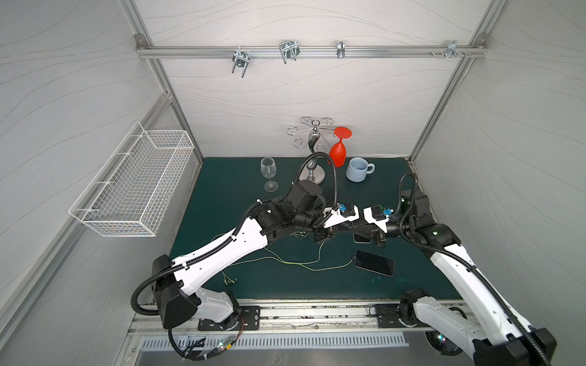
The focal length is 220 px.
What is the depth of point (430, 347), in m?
0.705
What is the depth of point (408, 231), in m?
0.570
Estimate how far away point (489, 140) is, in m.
0.780
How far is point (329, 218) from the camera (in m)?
0.535
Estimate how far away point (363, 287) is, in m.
0.836
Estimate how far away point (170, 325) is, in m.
0.422
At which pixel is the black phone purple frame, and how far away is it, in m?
(365, 259), 0.875 m
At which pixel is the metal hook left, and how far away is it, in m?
(241, 59), 0.817 m
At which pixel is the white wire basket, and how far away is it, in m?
(132, 194), 0.697 m
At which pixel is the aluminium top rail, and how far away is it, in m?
(145, 52), 0.789 m
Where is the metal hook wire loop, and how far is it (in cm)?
(288, 50), 78.7 cm
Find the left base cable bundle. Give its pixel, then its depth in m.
(208, 355), 0.668 m
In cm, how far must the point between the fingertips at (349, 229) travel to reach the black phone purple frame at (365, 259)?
30.7
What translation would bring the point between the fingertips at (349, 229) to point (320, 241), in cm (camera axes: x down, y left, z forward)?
1.7, 9.0, -5.9
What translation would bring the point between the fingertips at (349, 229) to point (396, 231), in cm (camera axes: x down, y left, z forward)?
-0.5, -11.6, -3.9
